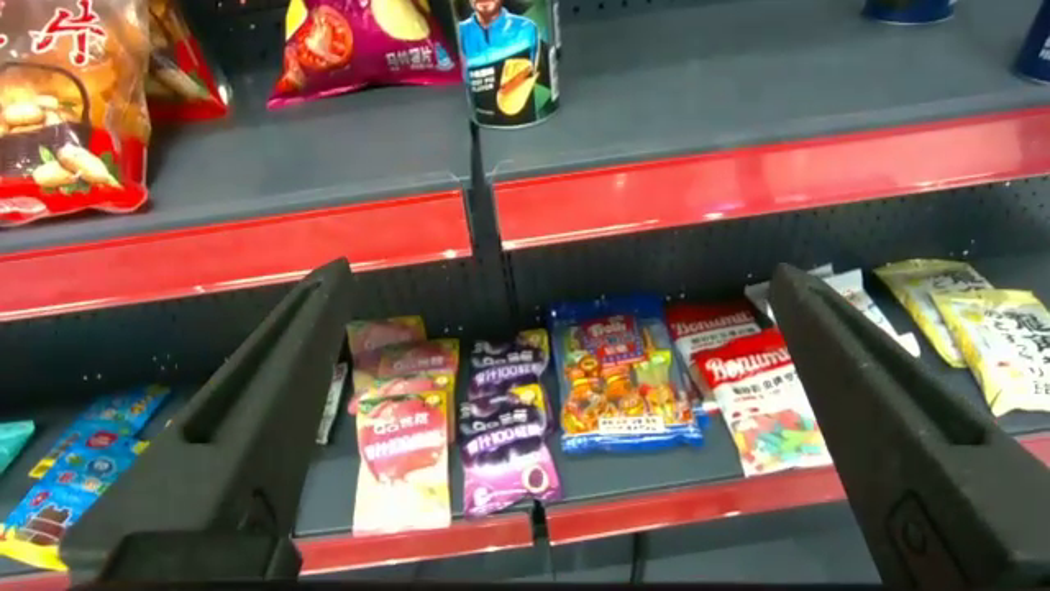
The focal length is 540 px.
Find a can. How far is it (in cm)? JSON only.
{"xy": [504, 27], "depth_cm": 33.8}
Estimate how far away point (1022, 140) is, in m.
0.324
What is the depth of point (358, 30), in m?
0.426
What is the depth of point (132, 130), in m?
0.388
